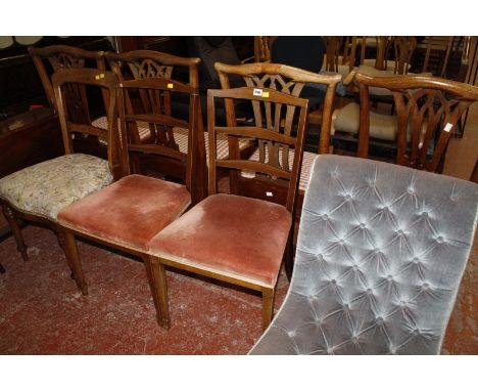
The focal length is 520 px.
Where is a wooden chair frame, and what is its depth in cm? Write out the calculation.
Location: (236, 167)
Edges: (166, 324), (273, 89)
Size in the image = √((273 − 166)² + (324 − 89)²) = 258 px
Physical size ≈ 87.6 cm
Depth = focal length × physical size / size in the image = 520 × 87.6 / 258 = 176.6 cm
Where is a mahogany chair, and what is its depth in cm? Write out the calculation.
Location: (140, 192)
Edges: (85, 285), (179, 82)
Size in the image = √((179 − 85)² + (285 − 82)²) = 224 px
Physical size ≈ 81.2 cm
Depth = focal length × physical size / size in the image = 520 × 81.2 / 224 = 188.5 cm
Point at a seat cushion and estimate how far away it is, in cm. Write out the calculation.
Location: (229, 237)
Edges: (153, 237), (286, 239)
Size in the image = √((286 − 153)² + (239 − 237)²) = 133 px
Physical size ≈ 43.4 cm
Depth = focal length × physical size / size in the image = 520 × 43.4 / 133 = 169.7 cm
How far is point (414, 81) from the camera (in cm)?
159.9
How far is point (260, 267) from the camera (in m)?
1.599
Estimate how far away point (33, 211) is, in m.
1.958
